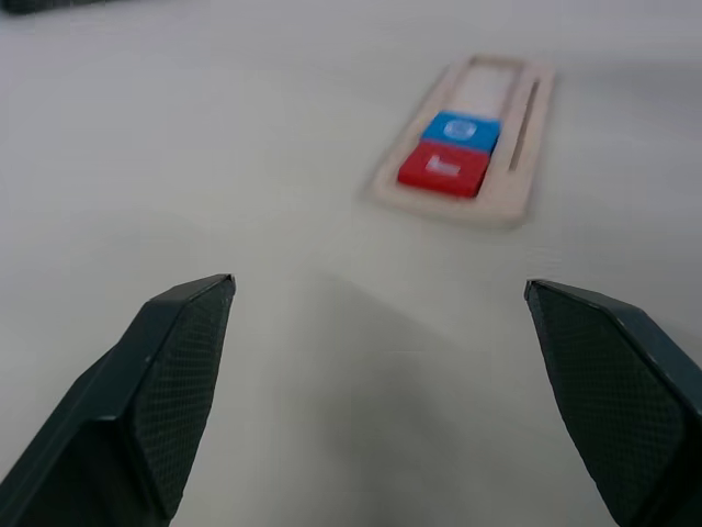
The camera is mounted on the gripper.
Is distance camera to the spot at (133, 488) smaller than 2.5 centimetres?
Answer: no
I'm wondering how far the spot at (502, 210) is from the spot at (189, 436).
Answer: 14.6 centimetres
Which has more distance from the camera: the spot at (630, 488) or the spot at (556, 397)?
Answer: the spot at (556, 397)
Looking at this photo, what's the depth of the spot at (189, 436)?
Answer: 7.4 centimetres
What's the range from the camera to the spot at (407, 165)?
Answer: 19.3 centimetres
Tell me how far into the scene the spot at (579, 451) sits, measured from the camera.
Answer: 7.9 centimetres
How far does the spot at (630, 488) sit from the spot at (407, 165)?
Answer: 15.1 centimetres
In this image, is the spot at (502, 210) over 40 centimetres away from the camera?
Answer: no
